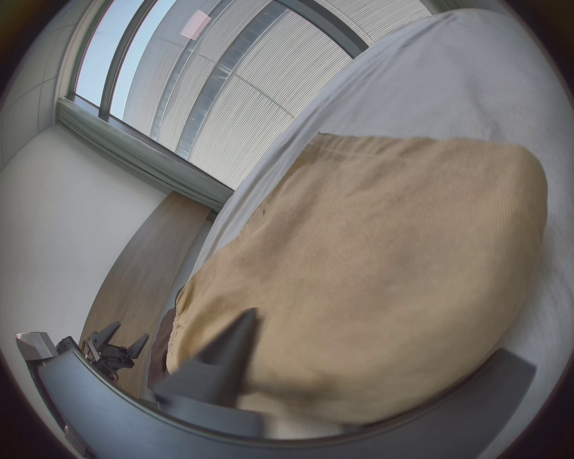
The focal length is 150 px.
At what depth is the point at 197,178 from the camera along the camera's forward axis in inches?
42.91

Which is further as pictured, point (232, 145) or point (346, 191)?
point (232, 145)

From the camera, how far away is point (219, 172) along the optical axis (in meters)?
1.170

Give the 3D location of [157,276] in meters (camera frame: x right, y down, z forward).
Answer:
(-0.784, 0.287, 0.756)

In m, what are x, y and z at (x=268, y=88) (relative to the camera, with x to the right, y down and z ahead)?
(-0.114, -0.904, 0.778)

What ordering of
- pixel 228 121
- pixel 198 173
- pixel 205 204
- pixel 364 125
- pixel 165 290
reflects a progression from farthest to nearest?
pixel 205 204 > pixel 198 173 > pixel 228 121 > pixel 165 290 > pixel 364 125

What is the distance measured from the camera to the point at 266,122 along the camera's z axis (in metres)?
0.932

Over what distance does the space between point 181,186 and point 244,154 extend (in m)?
0.586

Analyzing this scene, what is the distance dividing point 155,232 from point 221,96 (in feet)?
3.400

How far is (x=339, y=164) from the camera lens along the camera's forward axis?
0.158 metres

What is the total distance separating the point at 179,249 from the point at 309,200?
1.111m

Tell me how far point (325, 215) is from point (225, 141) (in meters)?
1.188

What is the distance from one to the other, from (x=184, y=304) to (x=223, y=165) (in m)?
1.084

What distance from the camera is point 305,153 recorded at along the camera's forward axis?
222 mm

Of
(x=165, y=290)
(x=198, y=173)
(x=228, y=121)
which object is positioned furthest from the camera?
(x=198, y=173)

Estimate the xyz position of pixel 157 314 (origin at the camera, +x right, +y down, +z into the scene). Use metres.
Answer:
(-0.719, 0.472, 0.635)

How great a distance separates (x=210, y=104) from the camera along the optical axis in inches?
32.63

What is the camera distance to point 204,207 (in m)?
1.265

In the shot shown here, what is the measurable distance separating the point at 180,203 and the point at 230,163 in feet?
1.771

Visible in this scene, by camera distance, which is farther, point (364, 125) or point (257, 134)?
point (257, 134)

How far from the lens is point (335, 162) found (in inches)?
6.45

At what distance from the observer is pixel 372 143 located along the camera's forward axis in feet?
0.428

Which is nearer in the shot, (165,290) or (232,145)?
(165,290)
